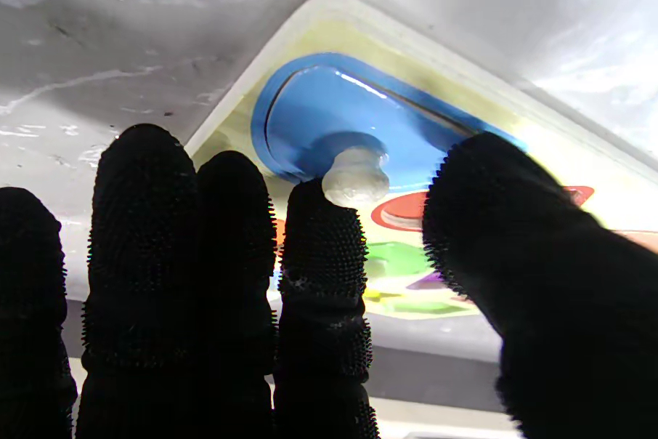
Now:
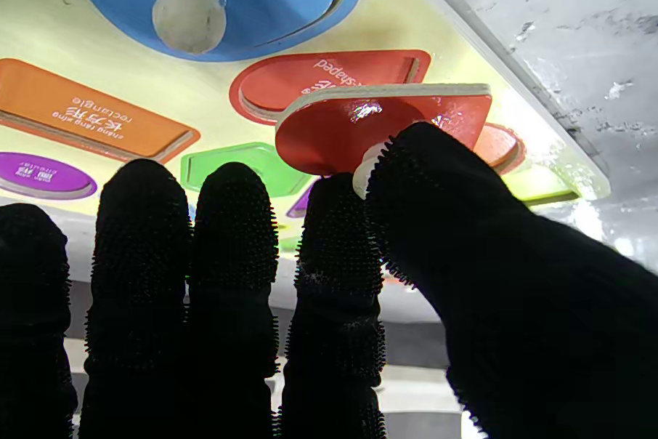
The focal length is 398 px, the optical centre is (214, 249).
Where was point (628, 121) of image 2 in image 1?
out of view
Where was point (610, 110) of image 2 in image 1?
out of view
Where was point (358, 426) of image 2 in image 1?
on the gripper
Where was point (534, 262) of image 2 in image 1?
on the gripper
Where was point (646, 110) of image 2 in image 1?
out of view
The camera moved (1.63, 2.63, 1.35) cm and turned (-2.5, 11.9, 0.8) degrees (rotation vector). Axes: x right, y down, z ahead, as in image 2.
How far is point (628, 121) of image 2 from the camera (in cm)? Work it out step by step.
Match in image 1: out of view, so can't triangulate
Depth by eye: about 12.3 cm
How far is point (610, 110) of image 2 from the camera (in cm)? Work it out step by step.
Match in image 1: out of view, so can't triangulate
Depth by eye: about 11.7 cm
